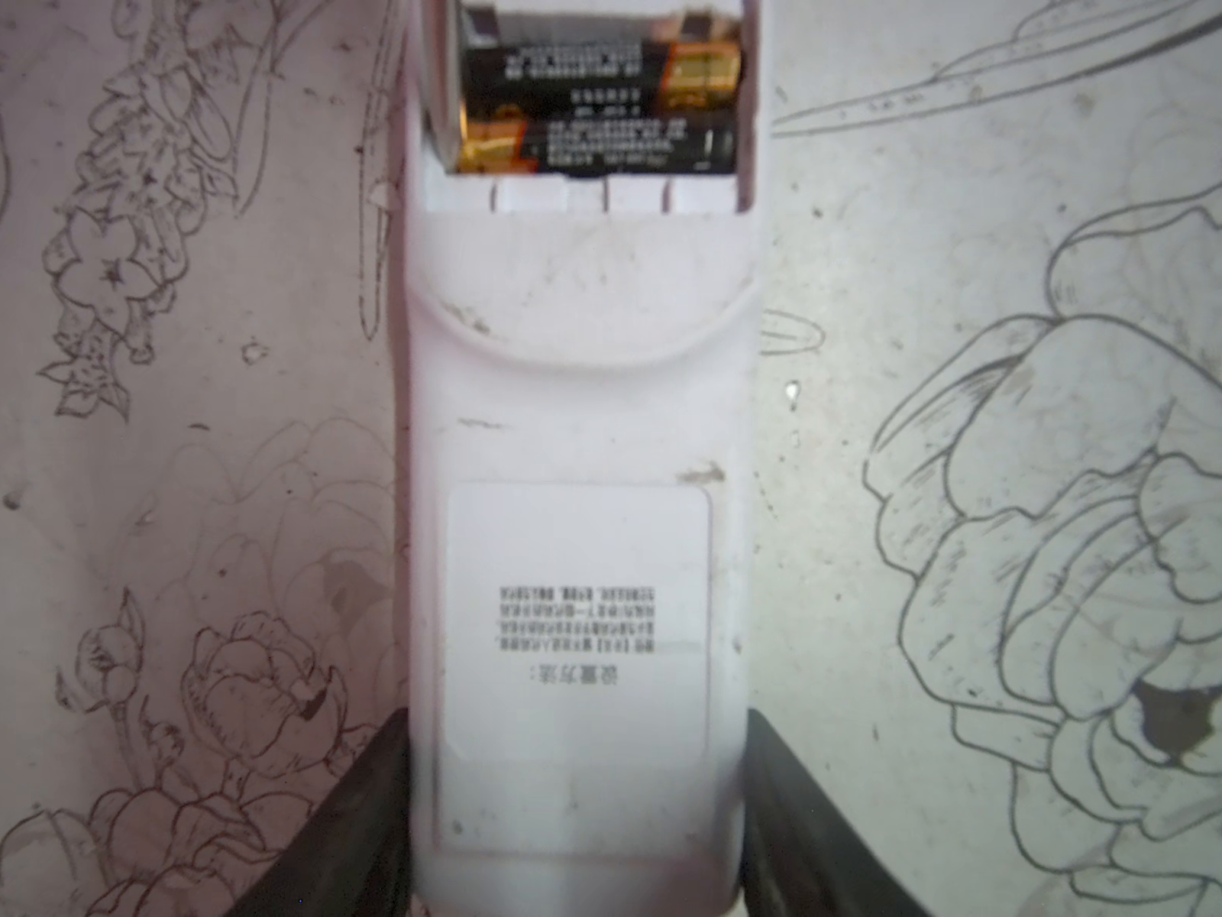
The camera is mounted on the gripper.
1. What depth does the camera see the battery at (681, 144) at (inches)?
Approximately 3.1 inches.
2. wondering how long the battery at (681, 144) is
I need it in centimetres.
Approximately 4.3 centimetres.
